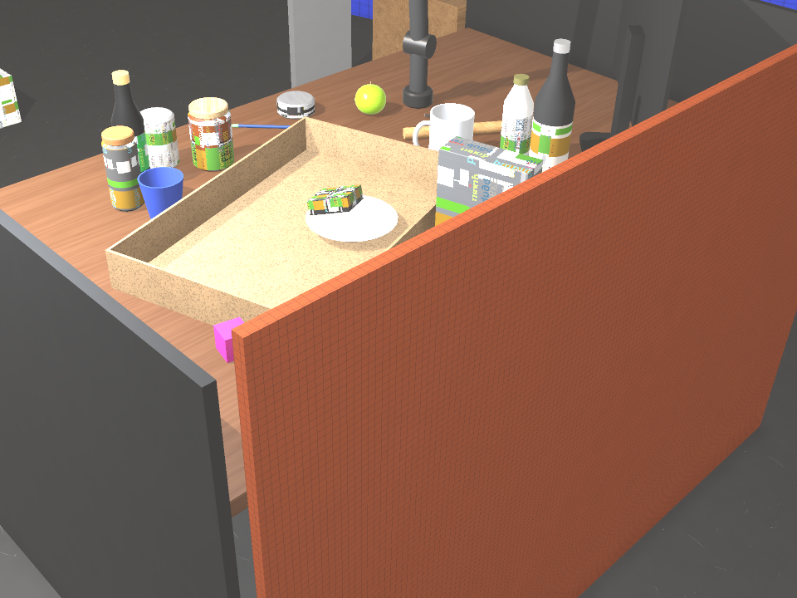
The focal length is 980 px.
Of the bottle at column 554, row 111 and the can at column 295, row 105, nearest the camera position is the bottle.
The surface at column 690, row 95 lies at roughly 2.29 m from the camera.
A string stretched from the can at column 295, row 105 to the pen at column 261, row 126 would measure 0.09 m.
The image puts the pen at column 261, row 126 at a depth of 2.15 m.
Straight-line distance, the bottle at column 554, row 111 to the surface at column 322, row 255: 0.51 m.
